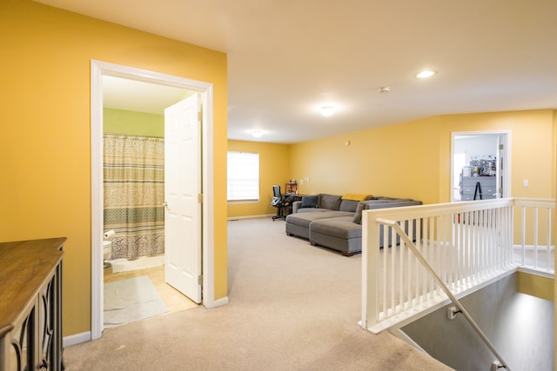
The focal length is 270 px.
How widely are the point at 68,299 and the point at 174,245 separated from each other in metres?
1.12

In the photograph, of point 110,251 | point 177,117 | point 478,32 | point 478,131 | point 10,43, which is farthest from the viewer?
point 478,131

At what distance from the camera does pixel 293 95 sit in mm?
3805

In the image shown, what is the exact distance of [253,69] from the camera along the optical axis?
294 cm

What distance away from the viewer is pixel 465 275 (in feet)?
9.71

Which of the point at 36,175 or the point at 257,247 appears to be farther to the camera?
the point at 257,247

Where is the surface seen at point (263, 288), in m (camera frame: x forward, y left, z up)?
(2.96, 0.17, -1.12)

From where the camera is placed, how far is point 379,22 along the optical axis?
201cm

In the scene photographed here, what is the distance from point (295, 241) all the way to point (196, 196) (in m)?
3.07

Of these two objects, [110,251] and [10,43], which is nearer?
[10,43]

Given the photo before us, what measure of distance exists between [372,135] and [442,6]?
4.57 metres

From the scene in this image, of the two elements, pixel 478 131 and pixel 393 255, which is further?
pixel 478 131

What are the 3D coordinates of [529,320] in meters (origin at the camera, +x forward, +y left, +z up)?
(3.86, -3.56, -1.91)

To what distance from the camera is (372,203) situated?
176 inches

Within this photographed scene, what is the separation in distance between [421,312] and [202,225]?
2086 millimetres

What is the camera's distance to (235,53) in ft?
8.34

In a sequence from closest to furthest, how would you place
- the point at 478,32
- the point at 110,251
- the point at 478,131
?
the point at 478,32 → the point at 110,251 → the point at 478,131

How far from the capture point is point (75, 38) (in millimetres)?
1896

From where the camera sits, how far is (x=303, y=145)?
8.53 metres

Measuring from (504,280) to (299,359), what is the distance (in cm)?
309

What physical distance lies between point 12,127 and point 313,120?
14.8ft

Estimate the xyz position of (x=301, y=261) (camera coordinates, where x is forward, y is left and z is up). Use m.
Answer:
(3.92, -0.33, -1.10)

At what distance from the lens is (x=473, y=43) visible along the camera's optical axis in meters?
2.32
